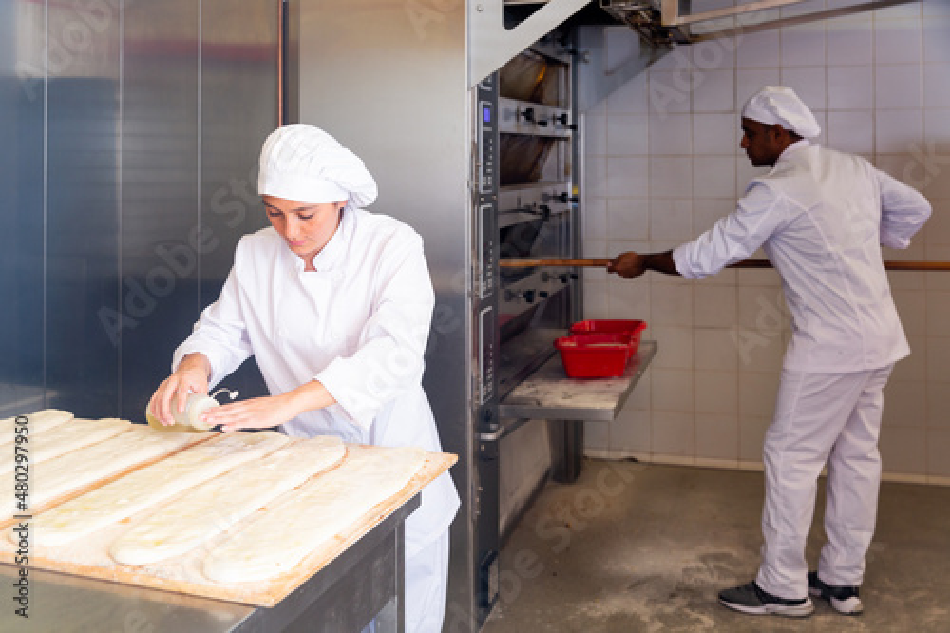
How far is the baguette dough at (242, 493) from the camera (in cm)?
162.9
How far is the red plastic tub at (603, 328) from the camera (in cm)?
398.6
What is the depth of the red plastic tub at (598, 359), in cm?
344.5
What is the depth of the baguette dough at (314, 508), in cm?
158.1
